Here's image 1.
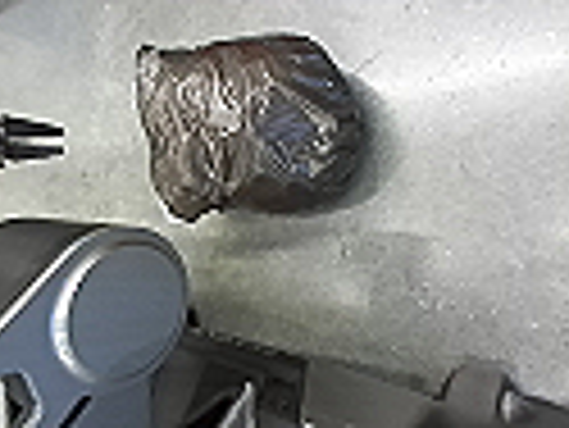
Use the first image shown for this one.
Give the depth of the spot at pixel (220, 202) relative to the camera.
61.1 cm
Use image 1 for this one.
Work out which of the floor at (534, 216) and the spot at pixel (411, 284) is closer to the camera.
the floor at (534, 216)
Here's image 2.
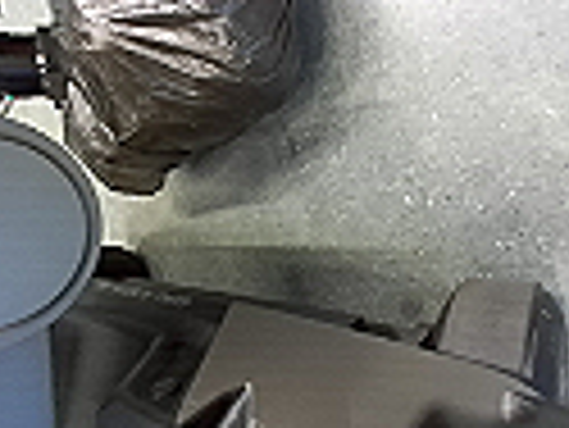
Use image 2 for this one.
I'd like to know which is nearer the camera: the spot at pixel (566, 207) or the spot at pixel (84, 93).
the spot at pixel (566, 207)
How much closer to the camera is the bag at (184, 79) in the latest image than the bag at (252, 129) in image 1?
17.6 cm
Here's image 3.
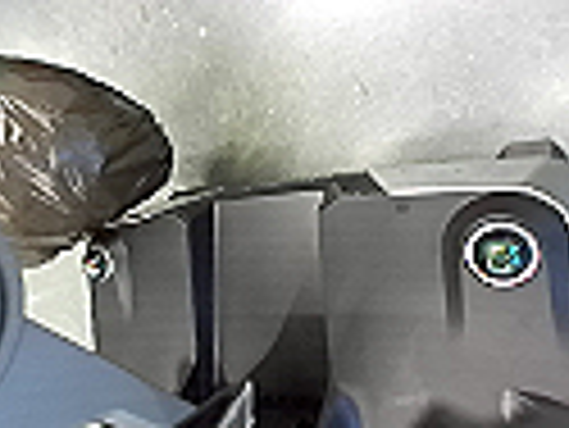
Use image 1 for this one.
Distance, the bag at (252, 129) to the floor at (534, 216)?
37.2 cm
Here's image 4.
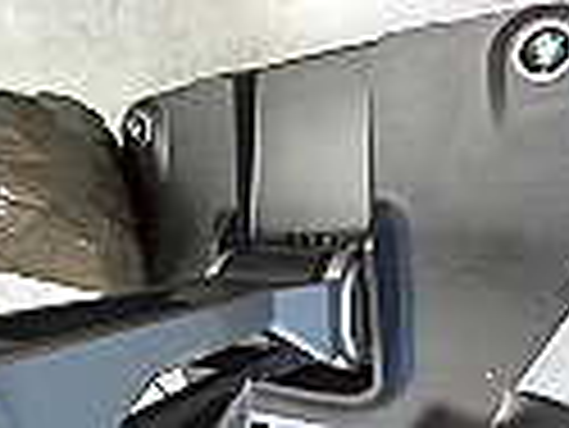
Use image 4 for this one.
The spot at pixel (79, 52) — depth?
108.5 cm
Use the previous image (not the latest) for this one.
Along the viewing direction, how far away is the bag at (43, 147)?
51.7 cm
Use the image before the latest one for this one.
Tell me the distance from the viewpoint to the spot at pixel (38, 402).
26.1 cm
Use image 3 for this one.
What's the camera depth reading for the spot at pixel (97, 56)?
97.1 cm
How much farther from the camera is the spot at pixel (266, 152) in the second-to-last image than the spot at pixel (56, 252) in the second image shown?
46.3 cm
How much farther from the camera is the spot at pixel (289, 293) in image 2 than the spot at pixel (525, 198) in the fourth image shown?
12.4 cm
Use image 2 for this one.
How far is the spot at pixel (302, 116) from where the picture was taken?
44.1 cm
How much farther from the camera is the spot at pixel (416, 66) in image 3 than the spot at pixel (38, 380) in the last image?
38.7 cm
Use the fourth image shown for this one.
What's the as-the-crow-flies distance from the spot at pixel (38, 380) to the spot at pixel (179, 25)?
86.6 cm
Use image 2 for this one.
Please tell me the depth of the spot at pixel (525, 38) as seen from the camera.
30.0 cm
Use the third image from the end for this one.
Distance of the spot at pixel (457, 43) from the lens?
33.1 cm
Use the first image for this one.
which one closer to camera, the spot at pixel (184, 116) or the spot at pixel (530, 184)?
the spot at pixel (530, 184)
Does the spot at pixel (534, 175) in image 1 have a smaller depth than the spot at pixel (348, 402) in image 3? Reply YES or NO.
NO
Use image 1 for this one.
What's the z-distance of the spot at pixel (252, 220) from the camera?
75.4 cm
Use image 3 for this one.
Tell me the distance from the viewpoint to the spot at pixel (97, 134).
54.1 cm
